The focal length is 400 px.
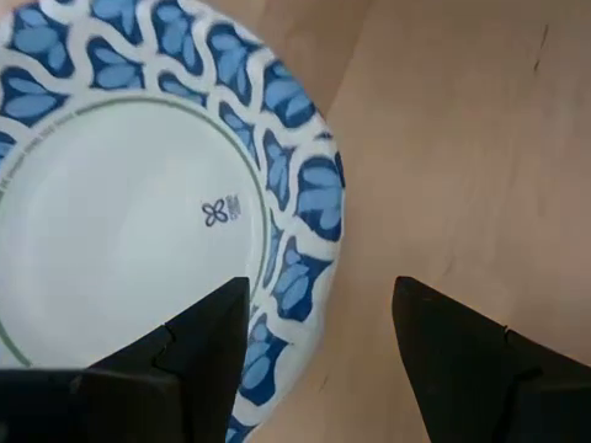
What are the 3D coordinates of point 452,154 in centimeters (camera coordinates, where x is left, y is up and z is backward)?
(-6.0, 2.6, -15.4)

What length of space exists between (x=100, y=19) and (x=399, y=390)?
177 millimetres

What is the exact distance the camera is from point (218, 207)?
0.163 m

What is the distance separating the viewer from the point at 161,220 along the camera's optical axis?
166 mm

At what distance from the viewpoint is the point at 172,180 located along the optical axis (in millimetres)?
168

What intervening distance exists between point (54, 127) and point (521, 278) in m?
0.197

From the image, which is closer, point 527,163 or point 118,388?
point 118,388

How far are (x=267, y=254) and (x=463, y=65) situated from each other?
10.8 cm

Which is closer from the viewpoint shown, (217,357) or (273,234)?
(217,357)

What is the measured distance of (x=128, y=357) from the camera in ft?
0.204

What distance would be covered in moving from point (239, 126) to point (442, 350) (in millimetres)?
112

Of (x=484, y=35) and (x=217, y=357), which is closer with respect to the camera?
(x=217, y=357)

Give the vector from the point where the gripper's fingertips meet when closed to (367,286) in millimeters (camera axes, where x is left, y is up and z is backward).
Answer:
(-19, -4, -41)

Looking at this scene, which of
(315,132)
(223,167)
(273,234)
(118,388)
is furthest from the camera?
(223,167)

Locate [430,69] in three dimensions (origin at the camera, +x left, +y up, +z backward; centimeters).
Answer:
(-5.4, 6.1, -16.2)

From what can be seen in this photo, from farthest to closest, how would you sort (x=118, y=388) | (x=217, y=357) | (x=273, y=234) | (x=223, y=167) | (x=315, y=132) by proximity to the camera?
(x=223, y=167) > (x=273, y=234) > (x=315, y=132) > (x=217, y=357) > (x=118, y=388)

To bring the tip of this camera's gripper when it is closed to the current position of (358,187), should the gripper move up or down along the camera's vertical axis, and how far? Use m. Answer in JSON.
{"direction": "up", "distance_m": 0.033}

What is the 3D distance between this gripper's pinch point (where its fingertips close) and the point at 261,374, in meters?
0.029

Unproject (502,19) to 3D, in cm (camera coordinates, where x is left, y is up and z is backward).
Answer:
(-8.3, 8.1, -16.1)

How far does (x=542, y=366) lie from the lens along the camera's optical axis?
6.0 centimetres

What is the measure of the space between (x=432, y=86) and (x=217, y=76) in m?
0.085

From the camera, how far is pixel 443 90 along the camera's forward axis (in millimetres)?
159

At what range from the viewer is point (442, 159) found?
0.155 metres

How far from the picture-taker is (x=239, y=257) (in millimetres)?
158

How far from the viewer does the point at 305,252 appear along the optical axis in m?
0.116

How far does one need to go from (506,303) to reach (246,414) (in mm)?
97

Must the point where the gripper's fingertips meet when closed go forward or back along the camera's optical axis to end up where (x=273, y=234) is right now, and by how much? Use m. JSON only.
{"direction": "forward", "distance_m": 0.031}
